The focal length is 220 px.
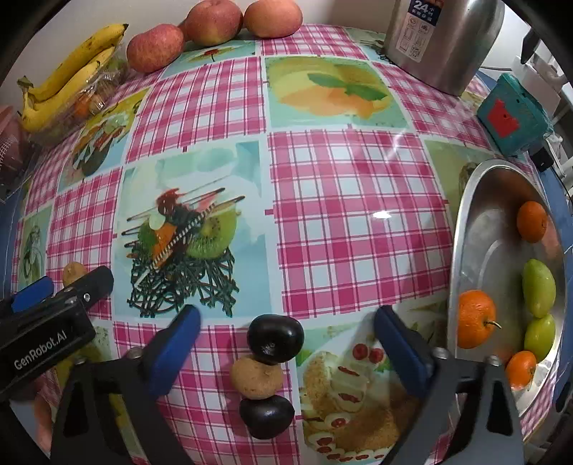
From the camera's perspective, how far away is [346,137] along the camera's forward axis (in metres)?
0.139

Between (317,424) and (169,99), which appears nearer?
(317,424)

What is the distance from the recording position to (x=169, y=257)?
0.403 ft

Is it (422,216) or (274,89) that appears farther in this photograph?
(274,89)

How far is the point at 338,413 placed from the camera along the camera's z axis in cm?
10.0

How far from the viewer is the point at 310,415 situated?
101 millimetres

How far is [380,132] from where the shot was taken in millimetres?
140

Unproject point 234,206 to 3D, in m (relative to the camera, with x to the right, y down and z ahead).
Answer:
(-0.031, -0.024, 0.129)

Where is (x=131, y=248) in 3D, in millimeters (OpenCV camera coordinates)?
(-106, 2, 125)

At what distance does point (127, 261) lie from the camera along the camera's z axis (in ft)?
0.403

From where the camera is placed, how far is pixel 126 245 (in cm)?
12.5

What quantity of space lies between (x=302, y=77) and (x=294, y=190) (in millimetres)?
120

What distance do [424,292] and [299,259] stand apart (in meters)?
0.082

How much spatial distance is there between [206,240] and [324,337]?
8.7 cm

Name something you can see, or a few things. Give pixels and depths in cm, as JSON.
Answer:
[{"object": "dark plum", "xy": [275, 339], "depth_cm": 9.0}]

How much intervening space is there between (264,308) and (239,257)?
32mm

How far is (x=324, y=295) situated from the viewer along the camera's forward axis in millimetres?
117

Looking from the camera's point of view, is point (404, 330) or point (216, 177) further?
point (216, 177)
